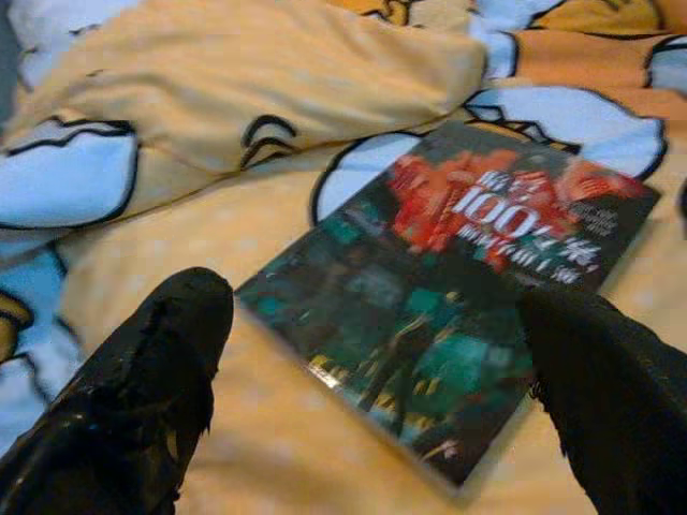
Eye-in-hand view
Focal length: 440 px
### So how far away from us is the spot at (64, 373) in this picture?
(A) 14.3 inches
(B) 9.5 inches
(B) 9.5 inches

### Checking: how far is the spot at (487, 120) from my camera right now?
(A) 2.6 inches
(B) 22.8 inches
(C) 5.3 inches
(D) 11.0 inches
(D) 11.0 inches

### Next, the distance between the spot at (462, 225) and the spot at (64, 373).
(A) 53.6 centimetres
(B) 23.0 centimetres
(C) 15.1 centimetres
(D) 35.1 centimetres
(B) 23.0 centimetres

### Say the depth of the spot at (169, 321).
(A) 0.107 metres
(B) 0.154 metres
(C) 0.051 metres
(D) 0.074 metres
(D) 0.074 metres

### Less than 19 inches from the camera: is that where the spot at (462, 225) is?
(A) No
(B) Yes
(B) Yes

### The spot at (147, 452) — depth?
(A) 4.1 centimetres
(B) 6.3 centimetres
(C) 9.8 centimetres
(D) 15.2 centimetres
(B) 6.3 centimetres

